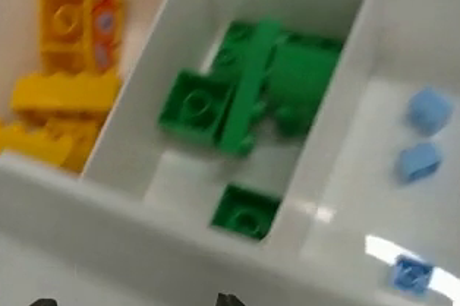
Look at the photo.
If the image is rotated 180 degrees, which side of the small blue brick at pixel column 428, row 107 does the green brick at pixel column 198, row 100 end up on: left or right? right
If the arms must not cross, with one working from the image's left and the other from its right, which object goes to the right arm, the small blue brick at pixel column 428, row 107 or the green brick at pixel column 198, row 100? the small blue brick
